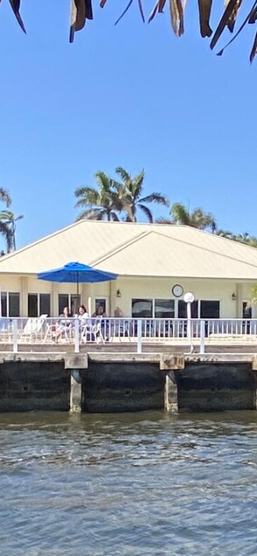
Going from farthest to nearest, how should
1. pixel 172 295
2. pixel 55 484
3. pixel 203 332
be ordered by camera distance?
pixel 172 295 > pixel 203 332 > pixel 55 484

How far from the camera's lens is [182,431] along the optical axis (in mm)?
20176

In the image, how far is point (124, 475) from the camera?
47.4ft

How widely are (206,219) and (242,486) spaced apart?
55.3 m

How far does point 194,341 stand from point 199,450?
8.43 metres

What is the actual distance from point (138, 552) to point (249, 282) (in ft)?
88.2

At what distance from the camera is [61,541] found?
9.73 meters

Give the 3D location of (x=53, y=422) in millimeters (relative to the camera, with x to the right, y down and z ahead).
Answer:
(-1941, 3715, 21741)

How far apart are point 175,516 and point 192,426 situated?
9882 millimetres

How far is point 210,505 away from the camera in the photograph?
466 inches

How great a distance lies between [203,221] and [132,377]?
1773 inches

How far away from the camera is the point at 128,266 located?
34600 mm

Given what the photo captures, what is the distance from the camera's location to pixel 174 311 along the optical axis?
35234 millimetres

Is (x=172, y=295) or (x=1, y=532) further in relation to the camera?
(x=172, y=295)

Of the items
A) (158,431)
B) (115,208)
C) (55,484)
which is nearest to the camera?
(55,484)

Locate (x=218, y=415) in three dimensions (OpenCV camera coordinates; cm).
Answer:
(248, 377, 2309)

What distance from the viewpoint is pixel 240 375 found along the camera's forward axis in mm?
23964

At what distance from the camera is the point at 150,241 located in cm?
3769

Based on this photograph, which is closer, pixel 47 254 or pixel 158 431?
pixel 158 431

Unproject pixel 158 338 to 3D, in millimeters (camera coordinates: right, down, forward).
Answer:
(896, 1787, 25095)

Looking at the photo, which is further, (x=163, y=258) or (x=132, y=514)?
(x=163, y=258)

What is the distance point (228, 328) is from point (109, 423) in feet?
20.1

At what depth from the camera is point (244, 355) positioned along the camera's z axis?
2409 cm
